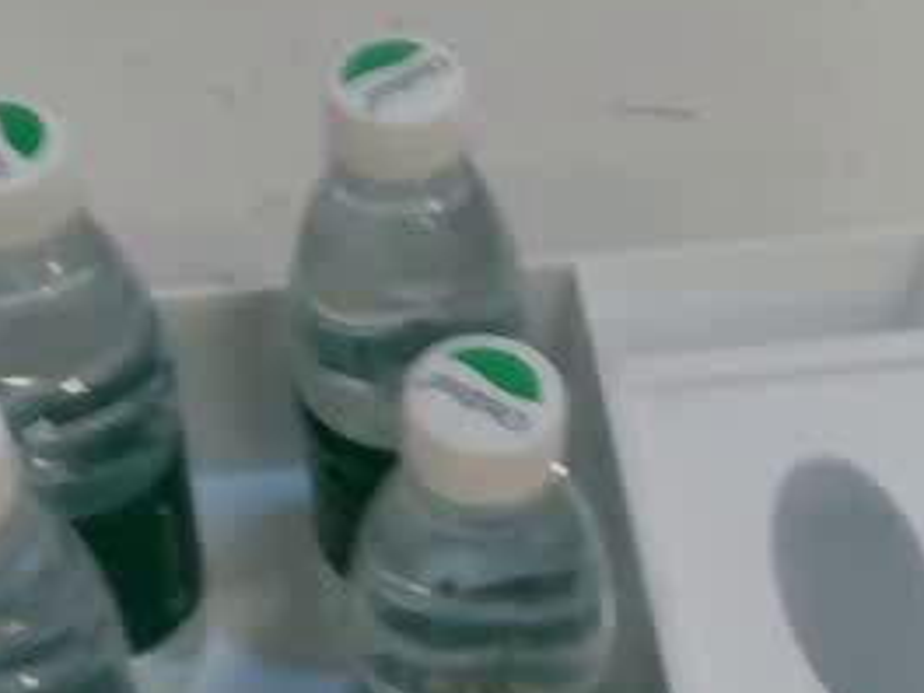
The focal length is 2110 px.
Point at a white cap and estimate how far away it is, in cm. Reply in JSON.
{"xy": [481, 397], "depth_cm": 41.2}
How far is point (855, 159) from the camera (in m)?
0.735
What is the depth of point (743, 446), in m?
0.552
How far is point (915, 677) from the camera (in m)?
0.510
